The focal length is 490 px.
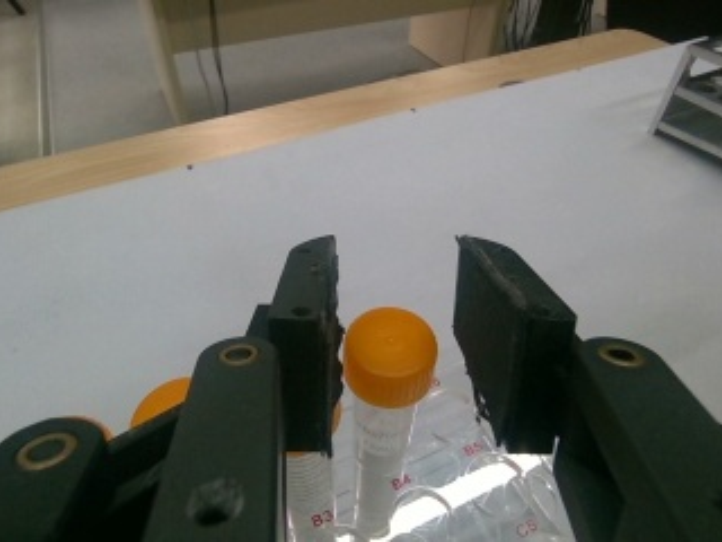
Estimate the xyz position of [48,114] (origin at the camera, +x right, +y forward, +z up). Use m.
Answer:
(-1.189, 1.817, 0.598)

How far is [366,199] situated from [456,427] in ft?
0.581

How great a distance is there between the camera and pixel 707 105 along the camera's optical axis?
368mm

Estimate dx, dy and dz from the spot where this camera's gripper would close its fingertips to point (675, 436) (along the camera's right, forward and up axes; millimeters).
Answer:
(29, -55, -17)

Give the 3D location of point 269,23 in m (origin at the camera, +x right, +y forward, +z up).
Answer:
(-0.267, 1.413, 0.720)

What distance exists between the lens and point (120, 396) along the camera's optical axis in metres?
0.232

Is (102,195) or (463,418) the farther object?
(102,195)

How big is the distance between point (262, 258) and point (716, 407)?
0.250 m

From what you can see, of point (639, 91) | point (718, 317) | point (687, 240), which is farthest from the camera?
point (639, 91)

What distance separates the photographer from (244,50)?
218.2 cm

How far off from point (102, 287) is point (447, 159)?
26.0 cm

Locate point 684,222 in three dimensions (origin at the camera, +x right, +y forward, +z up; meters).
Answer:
(0.217, 0.333, 0.033)

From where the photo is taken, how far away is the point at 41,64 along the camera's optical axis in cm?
213.6

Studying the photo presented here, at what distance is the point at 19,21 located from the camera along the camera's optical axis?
2.515 meters

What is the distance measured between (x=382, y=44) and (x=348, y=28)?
0.820 feet

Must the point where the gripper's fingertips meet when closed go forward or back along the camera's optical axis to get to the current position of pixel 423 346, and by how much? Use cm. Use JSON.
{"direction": "back", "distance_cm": 1.9}

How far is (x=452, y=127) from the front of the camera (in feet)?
1.366

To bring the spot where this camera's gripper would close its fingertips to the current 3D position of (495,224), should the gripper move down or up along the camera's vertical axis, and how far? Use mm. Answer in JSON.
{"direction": "up", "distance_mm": 33}

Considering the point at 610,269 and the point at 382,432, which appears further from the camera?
the point at 610,269

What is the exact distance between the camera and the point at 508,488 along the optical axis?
0.666ft

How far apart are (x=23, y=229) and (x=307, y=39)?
2232 millimetres

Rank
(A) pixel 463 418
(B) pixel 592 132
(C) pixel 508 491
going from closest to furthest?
(C) pixel 508 491 < (A) pixel 463 418 < (B) pixel 592 132

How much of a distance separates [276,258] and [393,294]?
76 mm

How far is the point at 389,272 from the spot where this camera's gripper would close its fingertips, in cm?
18.4

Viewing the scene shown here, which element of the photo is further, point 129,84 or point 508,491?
point 129,84

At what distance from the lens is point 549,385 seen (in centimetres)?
7.9

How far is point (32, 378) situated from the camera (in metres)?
0.238
